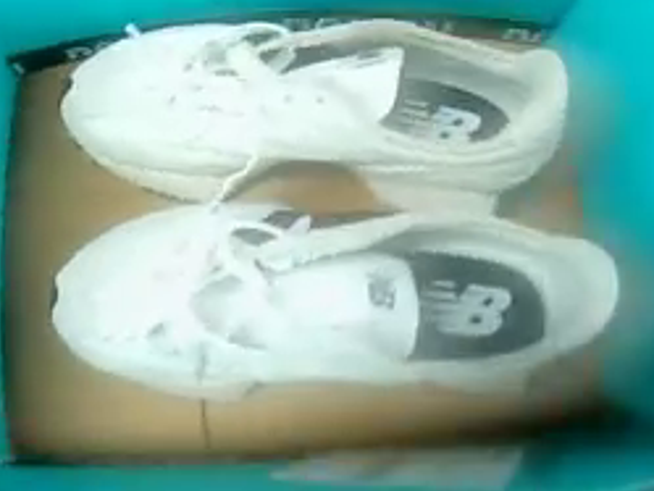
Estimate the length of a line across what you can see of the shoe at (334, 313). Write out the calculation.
Physical size: about 7.3 cm
Endpoints: (334, 219), (334, 379)
Size in the image = 379 - 219 = 160 px
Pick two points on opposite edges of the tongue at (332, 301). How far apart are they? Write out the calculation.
Physical size: about 9.9 cm
Endpoints: (204, 291), (418, 308)
Size in the image = sqrt((418 - 204)^2 + (308 - 291)^2) = 215 px
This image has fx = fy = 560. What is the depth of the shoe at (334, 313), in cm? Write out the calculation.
Distance from the camera = focal length * physical size / size in the image = 560 * 7.3 / 160 = 25.6 cm
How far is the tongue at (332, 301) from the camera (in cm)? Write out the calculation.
Distance from the camera = focal length * physical size / size in the image = 560 * 9.9 / 215 = 25.8 cm
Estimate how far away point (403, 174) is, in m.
0.278
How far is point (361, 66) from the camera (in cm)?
24.0
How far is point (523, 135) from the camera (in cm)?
25.1
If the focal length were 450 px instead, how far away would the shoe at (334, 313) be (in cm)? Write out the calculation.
Distance from the camera = focal length * physical size / size in the image = 450 * 7.3 / 160 = 20.5 cm
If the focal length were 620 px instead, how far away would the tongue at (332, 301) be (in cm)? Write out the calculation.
Distance from the camera = focal length * physical size / size in the image = 620 * 9.9 / 215 = 28.5 cm
